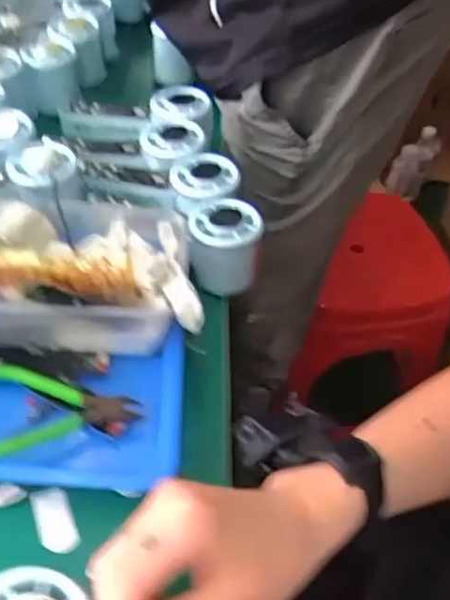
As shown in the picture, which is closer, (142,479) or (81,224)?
(142,479)

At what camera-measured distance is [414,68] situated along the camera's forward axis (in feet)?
2.092

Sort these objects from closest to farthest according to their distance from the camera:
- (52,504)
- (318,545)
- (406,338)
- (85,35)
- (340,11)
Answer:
1. (318,545)
2. (52,504)
3. (340,11)
4. (85,35)
5. (406,338)

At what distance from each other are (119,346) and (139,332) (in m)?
0.024

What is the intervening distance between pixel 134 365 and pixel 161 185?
17.5 cm

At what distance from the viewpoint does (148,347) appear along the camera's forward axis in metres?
0.439

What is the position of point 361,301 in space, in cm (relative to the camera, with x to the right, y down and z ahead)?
(19.8, 0.8, 90.2)

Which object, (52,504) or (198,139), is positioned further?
(198,139)

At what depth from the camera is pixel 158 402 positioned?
0.416m

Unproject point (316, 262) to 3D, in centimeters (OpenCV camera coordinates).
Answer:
(11.1, -4.2, 76.1)

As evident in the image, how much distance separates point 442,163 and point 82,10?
1435mm

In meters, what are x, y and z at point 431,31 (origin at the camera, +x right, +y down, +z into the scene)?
(0.196, -0.255, 0.619)

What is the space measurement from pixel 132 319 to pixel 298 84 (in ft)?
1.047

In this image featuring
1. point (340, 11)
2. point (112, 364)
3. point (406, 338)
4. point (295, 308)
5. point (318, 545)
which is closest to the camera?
point (318, 545)

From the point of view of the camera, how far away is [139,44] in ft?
2.609

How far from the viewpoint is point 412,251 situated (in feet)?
3.285

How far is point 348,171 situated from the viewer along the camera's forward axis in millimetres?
665

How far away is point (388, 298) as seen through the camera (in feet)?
3.020

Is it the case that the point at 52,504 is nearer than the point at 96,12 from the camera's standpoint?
Yes

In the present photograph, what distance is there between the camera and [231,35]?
59.3cm

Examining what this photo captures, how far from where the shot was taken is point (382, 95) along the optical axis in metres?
0.623

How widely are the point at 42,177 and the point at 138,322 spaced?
16.9 cm

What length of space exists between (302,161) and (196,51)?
157 mm
